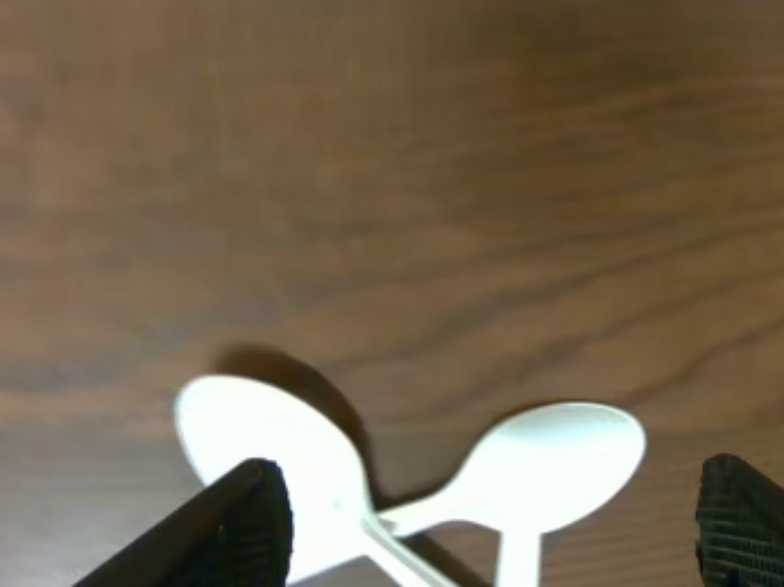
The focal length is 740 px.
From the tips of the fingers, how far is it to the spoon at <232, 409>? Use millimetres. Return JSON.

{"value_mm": 154}

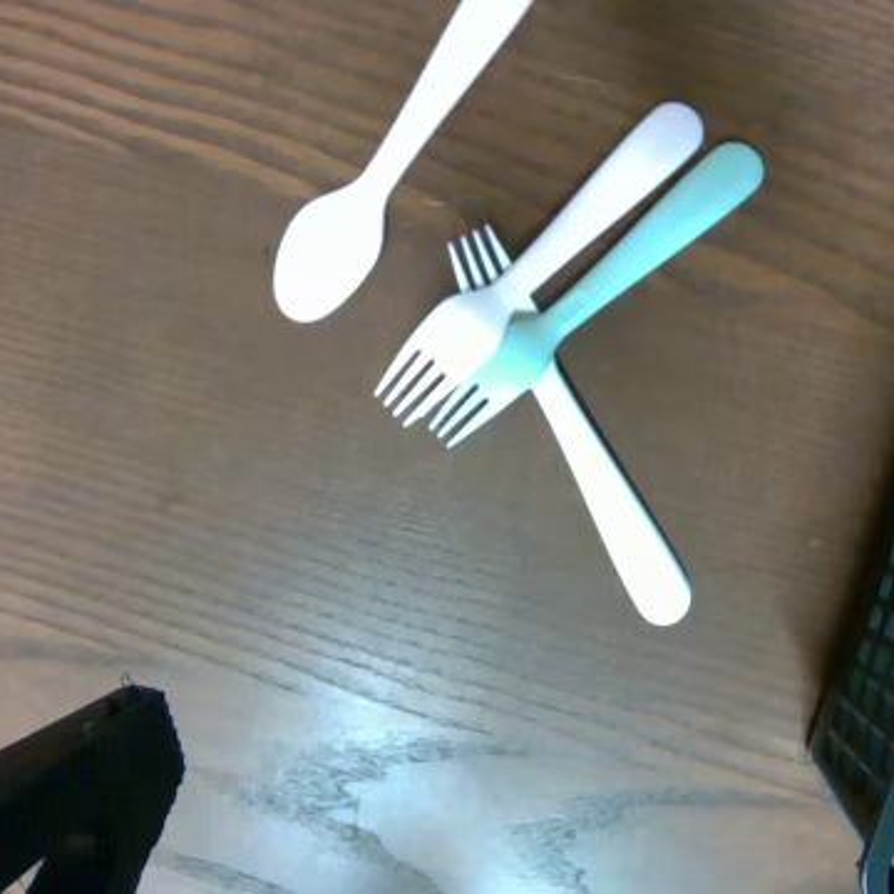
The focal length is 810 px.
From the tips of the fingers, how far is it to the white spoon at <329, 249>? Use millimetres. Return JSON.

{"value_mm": 239}

